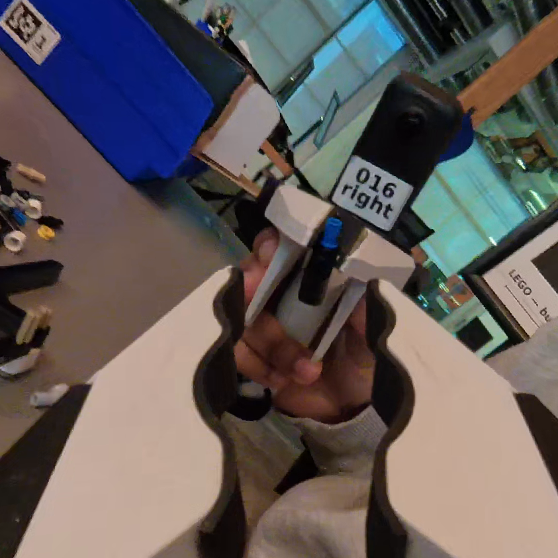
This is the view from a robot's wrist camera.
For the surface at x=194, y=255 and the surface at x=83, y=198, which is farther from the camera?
surface at x=194, y=255
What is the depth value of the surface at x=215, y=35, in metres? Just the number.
2.478
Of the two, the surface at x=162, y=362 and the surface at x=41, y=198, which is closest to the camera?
surface at x=162, y=362
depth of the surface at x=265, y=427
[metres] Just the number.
0.361
